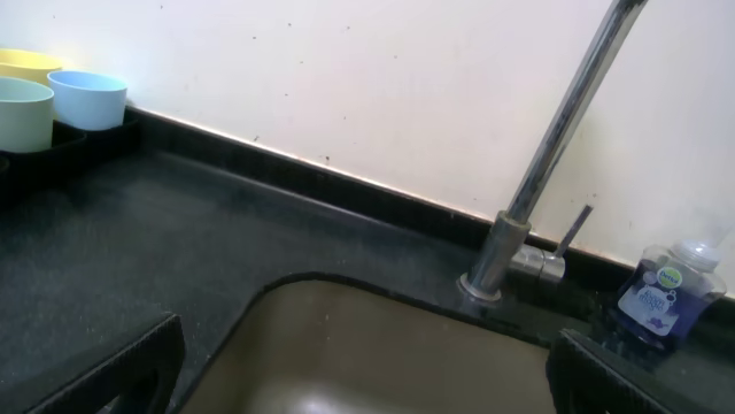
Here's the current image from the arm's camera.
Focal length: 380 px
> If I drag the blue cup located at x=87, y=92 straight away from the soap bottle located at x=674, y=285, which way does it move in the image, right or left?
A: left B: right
A
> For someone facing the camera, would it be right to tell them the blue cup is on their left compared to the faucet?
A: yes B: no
B
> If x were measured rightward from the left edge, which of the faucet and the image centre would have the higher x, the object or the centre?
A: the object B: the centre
A
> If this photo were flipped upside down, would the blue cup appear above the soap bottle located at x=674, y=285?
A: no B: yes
A
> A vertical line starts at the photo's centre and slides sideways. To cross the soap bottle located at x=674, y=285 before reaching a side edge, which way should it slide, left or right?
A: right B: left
A
